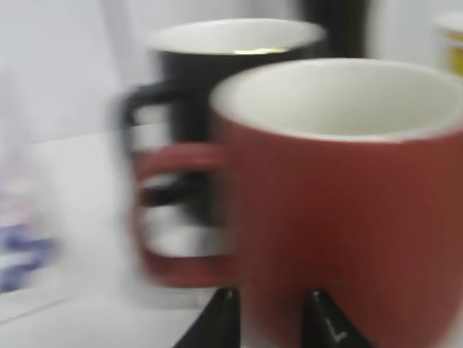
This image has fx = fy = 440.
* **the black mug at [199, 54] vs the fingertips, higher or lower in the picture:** Higher.
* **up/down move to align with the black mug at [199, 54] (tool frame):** Up: 0.06 m.
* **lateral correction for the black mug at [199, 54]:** Left.
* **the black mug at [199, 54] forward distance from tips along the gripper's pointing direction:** 0.09 m.
